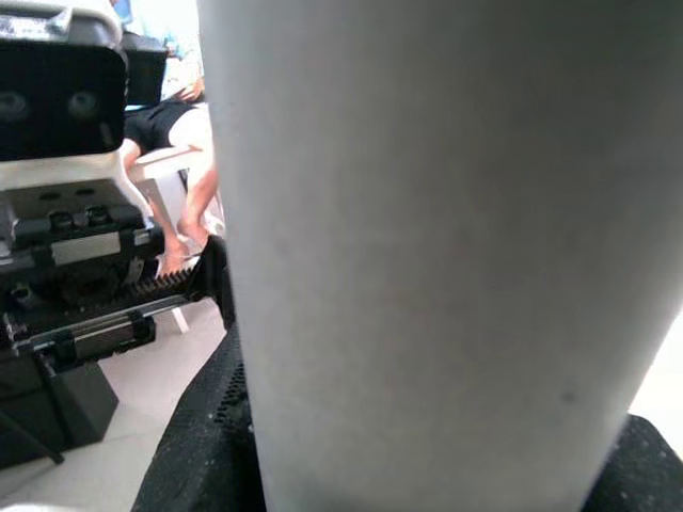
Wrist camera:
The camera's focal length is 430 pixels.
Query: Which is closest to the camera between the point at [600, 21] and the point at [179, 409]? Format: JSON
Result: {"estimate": "point at [600, 21]"}
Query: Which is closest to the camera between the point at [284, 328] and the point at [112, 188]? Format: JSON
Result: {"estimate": "point at [284, 328]"}
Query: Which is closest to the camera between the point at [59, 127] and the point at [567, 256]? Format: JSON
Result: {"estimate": "point at [567, 256]"}
